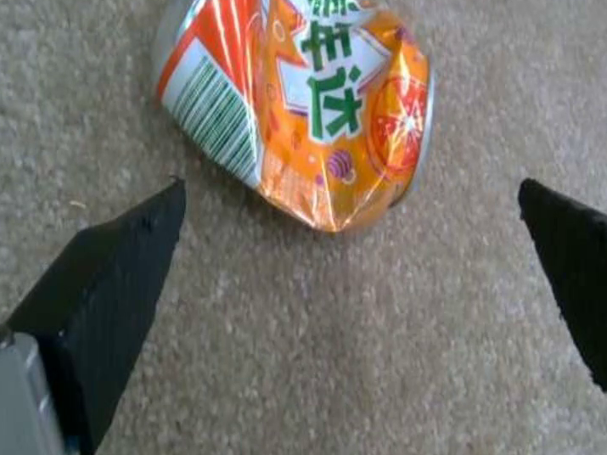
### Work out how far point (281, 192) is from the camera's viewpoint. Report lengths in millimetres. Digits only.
141

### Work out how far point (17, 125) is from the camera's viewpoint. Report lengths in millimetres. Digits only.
132

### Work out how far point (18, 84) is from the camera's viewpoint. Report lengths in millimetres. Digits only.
136

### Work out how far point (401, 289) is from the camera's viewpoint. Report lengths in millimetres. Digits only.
183

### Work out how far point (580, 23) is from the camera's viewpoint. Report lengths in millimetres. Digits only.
409

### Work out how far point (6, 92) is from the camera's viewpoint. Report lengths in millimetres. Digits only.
133

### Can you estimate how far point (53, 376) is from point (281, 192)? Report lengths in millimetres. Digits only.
83

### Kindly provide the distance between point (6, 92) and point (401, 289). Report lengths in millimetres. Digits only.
157

